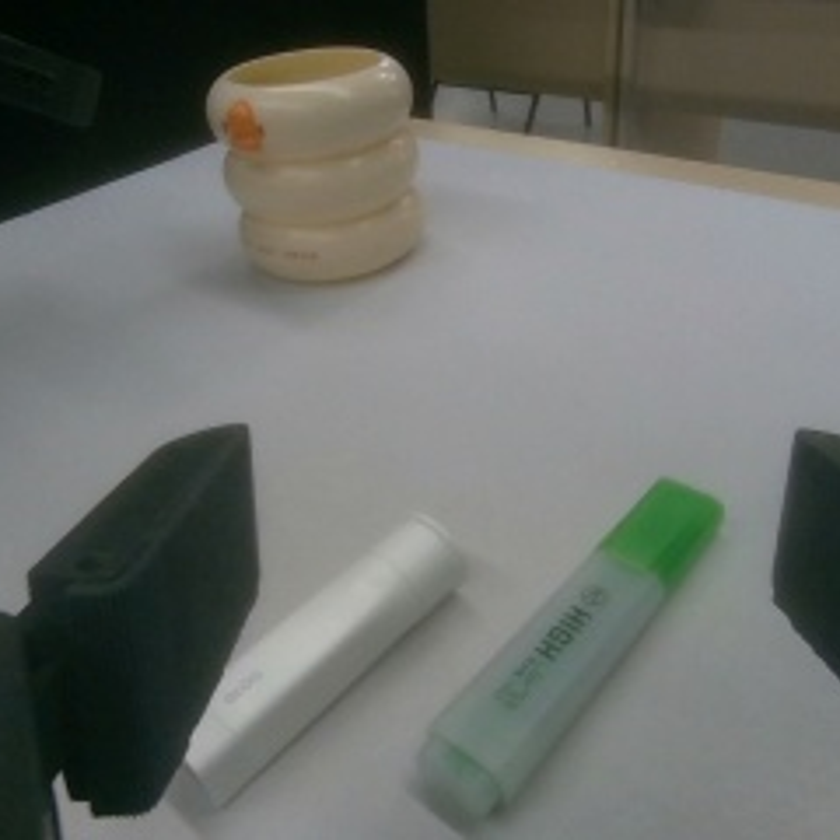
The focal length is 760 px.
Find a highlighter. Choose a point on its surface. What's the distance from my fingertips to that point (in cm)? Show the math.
Where the fingertips would meet: pixel (507, 464), depth ≈ 11.2 cm
Highlighter: pixel (495, 729), depth ≈ 17.8 cm
Forward = object depth − fingertip depth = 17.8 − 11.2 = 6.6 cm
Right of the fingertips ≈ 0.2 cm
Down from the fingertips ≈ 6.6 cm
Straight-line distance = √(forward² + right² + down²) = √(6.6² + 0.2² + 6.6²) = 9.3 cm
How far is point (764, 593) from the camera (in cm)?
22.0
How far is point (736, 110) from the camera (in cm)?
164.7
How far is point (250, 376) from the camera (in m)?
0.34
